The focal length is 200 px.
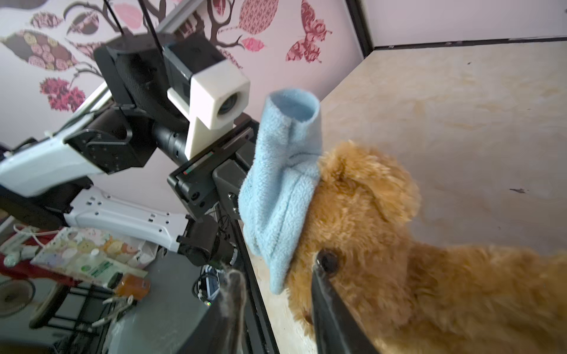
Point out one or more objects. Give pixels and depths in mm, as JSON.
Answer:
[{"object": "light blue shirt", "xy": [282, 189], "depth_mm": 125}]

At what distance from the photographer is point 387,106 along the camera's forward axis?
50.3cm

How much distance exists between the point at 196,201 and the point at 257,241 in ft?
0.222

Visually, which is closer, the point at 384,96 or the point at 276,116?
the point at 276,116

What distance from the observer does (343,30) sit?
70.9 centimetres

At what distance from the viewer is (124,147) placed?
22.8cm

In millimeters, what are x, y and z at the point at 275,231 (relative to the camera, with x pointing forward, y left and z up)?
(121, 0, -36)

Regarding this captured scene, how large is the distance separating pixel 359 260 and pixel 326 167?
5.4 cm

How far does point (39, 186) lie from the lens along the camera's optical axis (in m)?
0.288

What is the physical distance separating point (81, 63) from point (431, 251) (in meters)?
0.752

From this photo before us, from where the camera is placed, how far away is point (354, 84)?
64.8 centimetres

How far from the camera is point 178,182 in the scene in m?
0.161

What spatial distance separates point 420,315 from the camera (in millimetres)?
120

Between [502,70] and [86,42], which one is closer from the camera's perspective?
[502,70]

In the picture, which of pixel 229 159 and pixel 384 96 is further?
pixel 384 96

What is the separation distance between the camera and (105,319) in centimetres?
64.7

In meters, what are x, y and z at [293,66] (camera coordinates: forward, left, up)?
(0.697, -0.066, 0.332)

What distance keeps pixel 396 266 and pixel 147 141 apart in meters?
0.274
